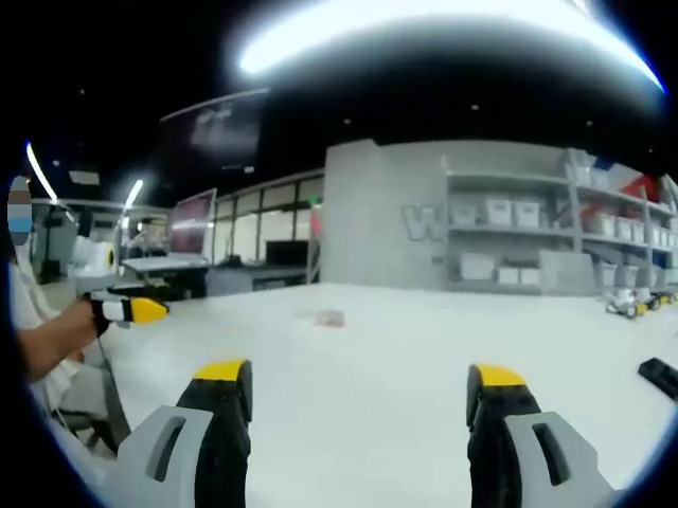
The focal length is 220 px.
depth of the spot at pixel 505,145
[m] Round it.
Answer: Around 2.31m.
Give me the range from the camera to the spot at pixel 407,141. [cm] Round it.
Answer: About 282cm from the camera.
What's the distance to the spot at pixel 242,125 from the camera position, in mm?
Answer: I'd estimate 602mm.
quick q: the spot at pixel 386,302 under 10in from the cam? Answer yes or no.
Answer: No
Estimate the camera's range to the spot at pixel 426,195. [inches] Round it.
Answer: Around 111in.
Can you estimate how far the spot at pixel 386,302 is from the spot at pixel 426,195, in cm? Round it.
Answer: I'd say 238cm.
